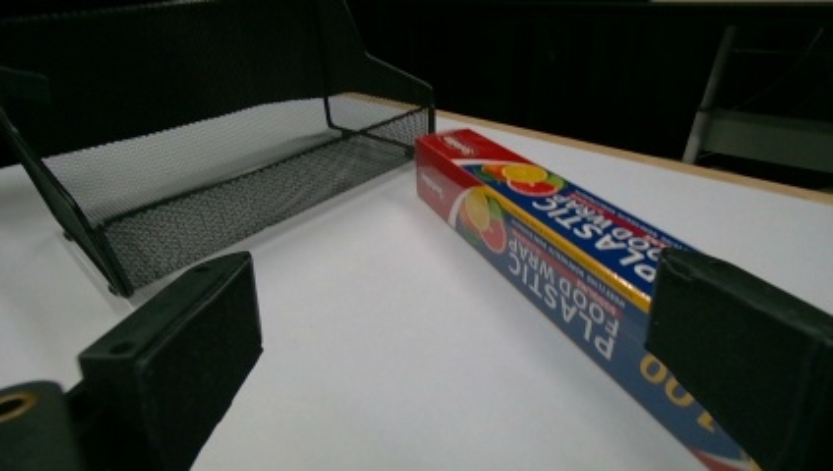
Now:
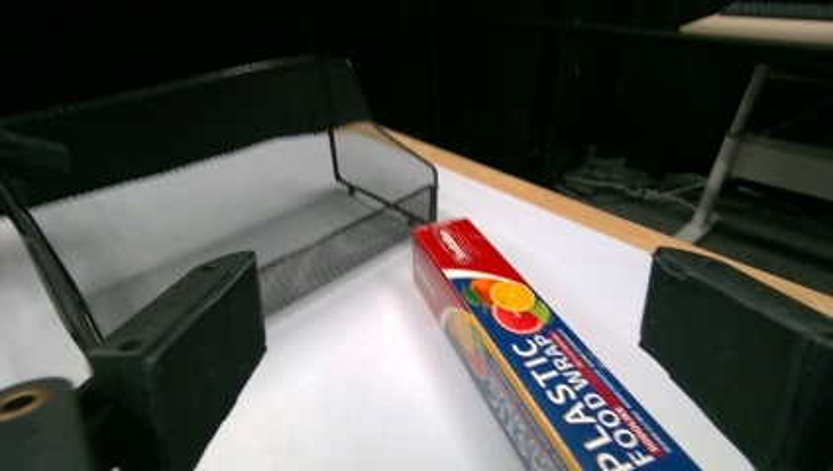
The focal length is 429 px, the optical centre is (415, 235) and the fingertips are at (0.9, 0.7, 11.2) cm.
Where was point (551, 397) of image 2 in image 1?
[578, 233]
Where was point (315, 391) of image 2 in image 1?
[328, 283]
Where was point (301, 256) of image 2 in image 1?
[297, 169]
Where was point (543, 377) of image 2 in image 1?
[567, 221]
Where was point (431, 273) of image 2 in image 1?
[438, 171]
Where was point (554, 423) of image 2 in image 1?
[586, 250]
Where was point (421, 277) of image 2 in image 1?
[426, 185]
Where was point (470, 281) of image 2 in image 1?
[480, 166]
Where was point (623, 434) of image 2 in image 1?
[656, 252]
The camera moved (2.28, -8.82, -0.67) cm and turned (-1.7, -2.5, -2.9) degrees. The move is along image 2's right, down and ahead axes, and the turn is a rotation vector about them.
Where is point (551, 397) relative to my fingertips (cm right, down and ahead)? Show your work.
In image 1: (578, 233)
Lens distortion: small
Without the rotation = (578, 233) rotated by (1.7, 2.5, 2.9) degrees = (600, 229)
Shift in y = 229 - 397 = -168 px
Pixels from centre = 229 - 235 = -6 px
Depth = (focal length × move down - pixels from centre × move ahead) / shift = (429 × (-8.82) - (-6) × (-0.67)) / (-168) = (-3783.78 - 4.02) / (-168) = -3787.8 / (-168) = 22.5 cm
Right of the camera = (x - centre x) × depth / focal length = (551 - 415) × 22.5 / 429 = 7.1 cm
Down from the camera = (y - centre y) × depth / focal length = (397 - 235) × 22.5 / 429 = 8.5 cm
From the fingertips = (right, down, depth) - fingertips = (7.1, 8.5, 22.5) - (0.9, 0.7, 11.2) = (6.2, 7.8, 11.3) cm
Between the fingers? no
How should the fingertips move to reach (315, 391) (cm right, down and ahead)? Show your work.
In image 1: (328, 283)
Lens distortion: small
Without the rotation = (328, 283) rotated by (1.7, 2.5, 2.9) degrees = (346, 266)
Shift in y = 266 - 391 = -125 px
Pixels from centre = 266 - 235 = 31 px
Depth = (focal length × move down - pixels from centre × move ahead) / shift = (429 × (-8.82) - 31 × (-0.67)) / (-125) = (-3783.78 - (-20.77)) / (-125) = -3763.01 / (-125) = 30.1 cm
Right of the camera ≈ -7.1 cm
Down from the camera ≈ 11.1 cm
From the fingertips = (right, down, depth) - fingertips = (-7.1, 11.1, 30.1) - (0.9, 0.7, 11.2) = (-8.0, 10.4, 18.9) cm
Between the fingers? no
